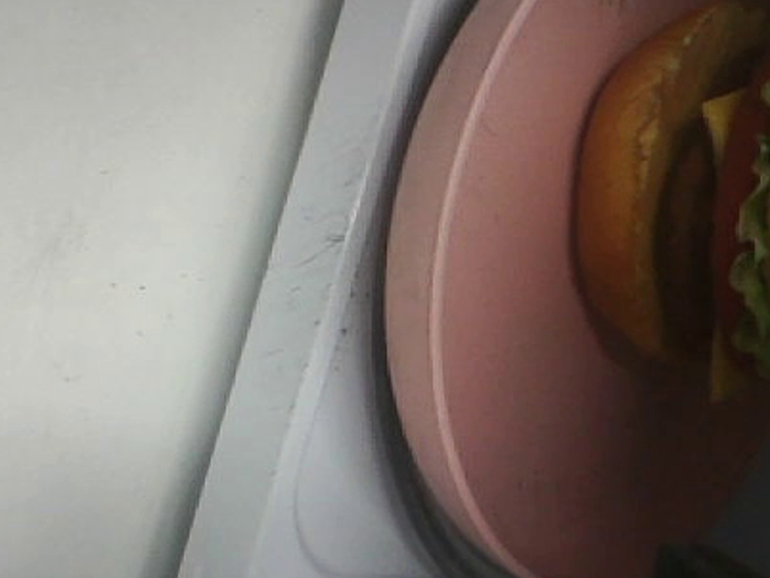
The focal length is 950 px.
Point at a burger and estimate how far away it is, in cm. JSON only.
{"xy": [736, 200], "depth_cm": 24.4}
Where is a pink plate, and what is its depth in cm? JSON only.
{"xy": [571, 458], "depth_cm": 30.5}
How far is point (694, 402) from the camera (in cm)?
32.8
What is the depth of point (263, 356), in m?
0.254
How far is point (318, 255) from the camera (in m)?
0.248
